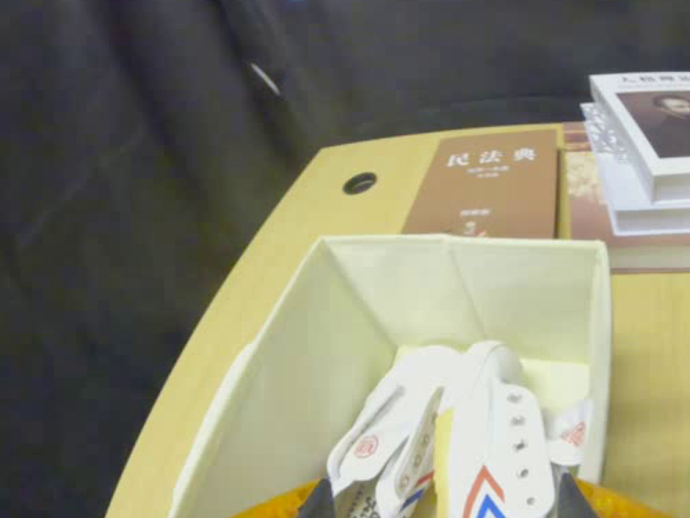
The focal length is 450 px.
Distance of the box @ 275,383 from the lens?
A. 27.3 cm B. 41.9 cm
A
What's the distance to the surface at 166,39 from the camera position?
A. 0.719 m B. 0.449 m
A
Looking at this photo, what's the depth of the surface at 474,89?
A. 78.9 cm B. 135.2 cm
A
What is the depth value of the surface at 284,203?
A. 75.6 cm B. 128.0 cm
A
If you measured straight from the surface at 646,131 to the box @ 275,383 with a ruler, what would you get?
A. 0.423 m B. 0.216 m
A
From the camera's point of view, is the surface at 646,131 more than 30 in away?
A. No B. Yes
A
